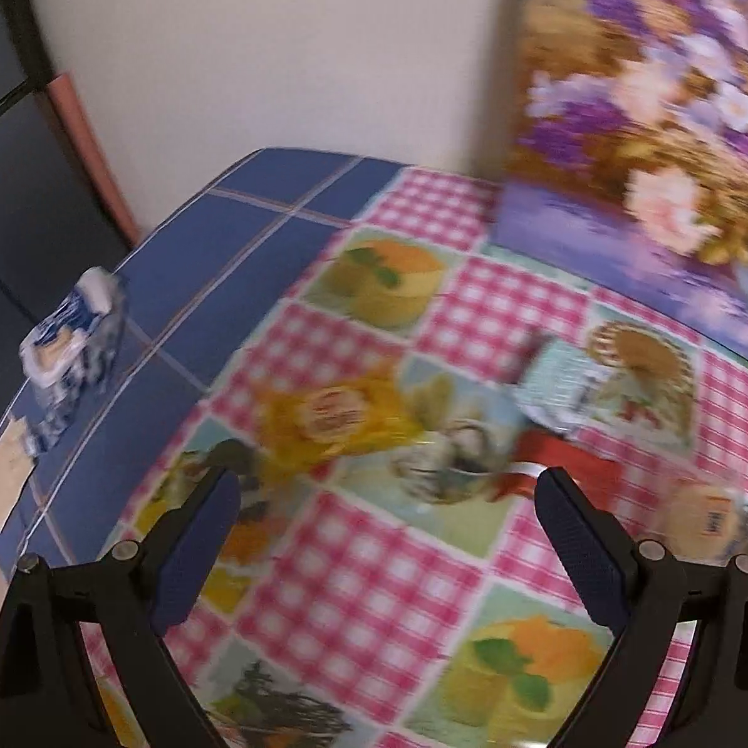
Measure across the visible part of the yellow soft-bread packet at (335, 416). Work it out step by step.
Physical size: about 4.5 cm
Opposite edges: (328, 385), (344, 455)
Size in pixels = sqrt((344 - 328)^2 + (455 - 385)^2) = 72 px
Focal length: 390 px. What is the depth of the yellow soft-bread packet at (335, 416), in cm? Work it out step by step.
Distance from the camera = focal length * physical size / size in pixels = 390 * 4.5 / 72 = 24.4 cm
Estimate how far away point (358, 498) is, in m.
0.241
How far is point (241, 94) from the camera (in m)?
0.491
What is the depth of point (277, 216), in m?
0.423
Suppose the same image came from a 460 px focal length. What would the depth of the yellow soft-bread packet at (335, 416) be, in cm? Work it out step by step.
Distance from the camera = focal length * physical size / size in pixels = 460 * 4.5 / 72 = 28.8 cm
